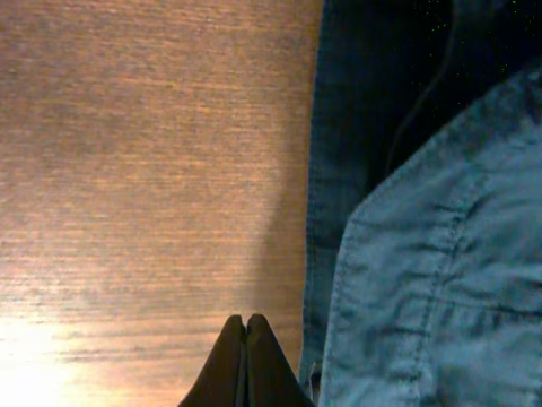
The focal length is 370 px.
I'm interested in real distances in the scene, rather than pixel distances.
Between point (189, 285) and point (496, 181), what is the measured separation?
0.14 metres

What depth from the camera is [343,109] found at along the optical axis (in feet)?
0.50

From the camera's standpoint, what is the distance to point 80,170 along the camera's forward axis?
14.3cm

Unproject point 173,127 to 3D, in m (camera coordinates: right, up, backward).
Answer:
(-0.039, 0.030, -0.145)

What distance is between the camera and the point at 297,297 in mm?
166

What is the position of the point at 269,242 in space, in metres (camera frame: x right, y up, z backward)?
(-0.001, -0.017, -0.159)

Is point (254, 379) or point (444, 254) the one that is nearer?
point (254, 379)

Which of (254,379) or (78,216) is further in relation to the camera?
(78,216)

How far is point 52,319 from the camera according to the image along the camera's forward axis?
152 mm

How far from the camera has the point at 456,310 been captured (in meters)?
0.17

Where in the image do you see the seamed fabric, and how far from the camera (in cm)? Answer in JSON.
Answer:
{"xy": [453, 225], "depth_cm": 16.5}

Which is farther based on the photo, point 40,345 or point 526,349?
point 526,349

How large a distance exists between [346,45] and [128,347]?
15.8cm

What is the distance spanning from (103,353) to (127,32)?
0.14 metres

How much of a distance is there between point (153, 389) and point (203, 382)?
0.13 metres

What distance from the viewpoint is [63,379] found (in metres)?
0.16

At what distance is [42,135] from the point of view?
0.454ft

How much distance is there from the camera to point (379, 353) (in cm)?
16.6
